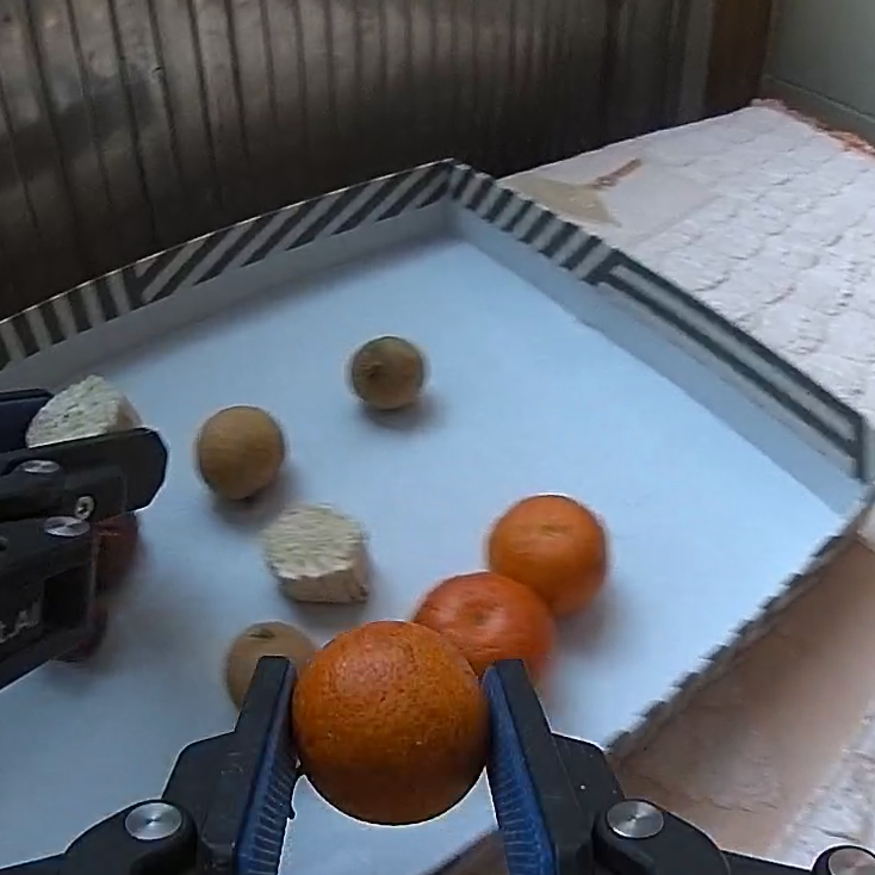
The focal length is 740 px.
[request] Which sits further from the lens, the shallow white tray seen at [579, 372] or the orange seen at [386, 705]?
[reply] the shallow white tray
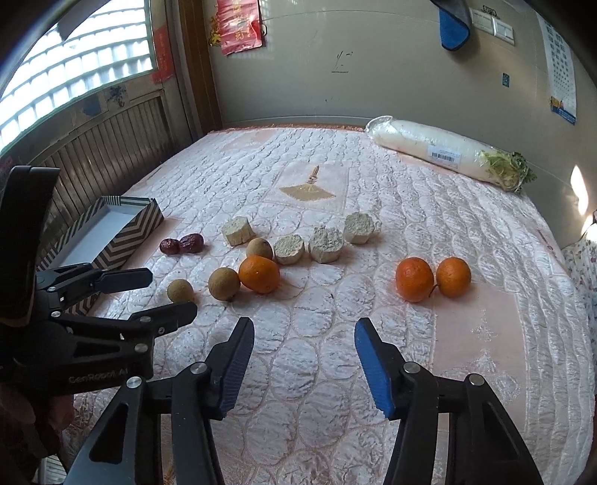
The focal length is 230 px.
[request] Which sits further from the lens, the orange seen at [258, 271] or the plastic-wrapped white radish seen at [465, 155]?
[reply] the plastic-wrapped white radish
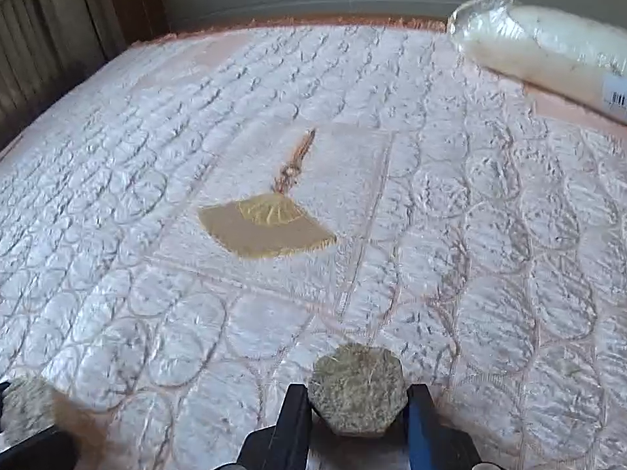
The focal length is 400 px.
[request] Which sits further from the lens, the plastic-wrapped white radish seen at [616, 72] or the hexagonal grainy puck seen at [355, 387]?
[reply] the plastic-wrapped white radish
